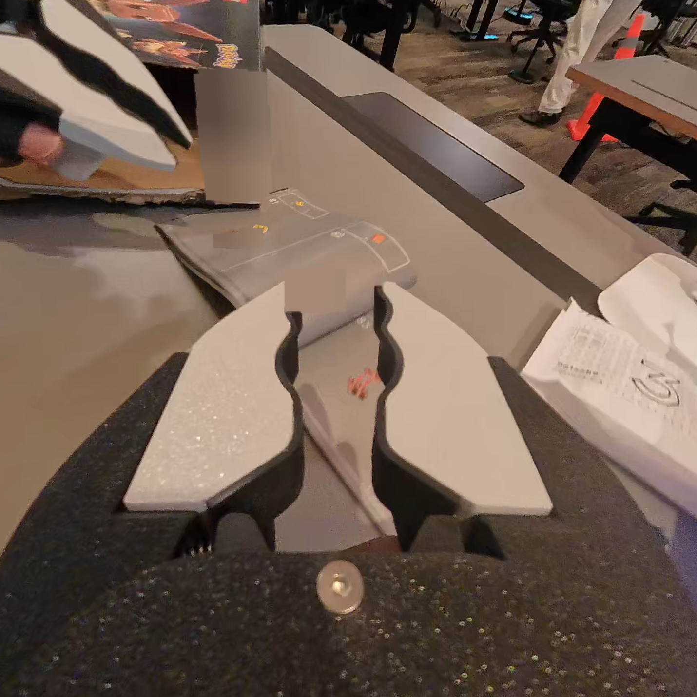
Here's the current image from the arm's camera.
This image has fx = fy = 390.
**Question:** Find the depth of the spot at pixel 74,393.
**Answer:** 21.1 cm, roughly.

**Question:** Find the depth of the dark strip seen at 456,203.
**Answer:** 39.3 cm, roughly.

**Question:** Find the depth of the booklet seen at 301,253.
**Answer:** 25.7 cm, roughly.

**Question:** Find the depth of the white paper bag seen at 630,404.
**Answer:** 24.0 cm, roughly.

**Question:** Find the depth of the spot at pixel 618,1.
**Answer:** 228.5 cm, roughly.

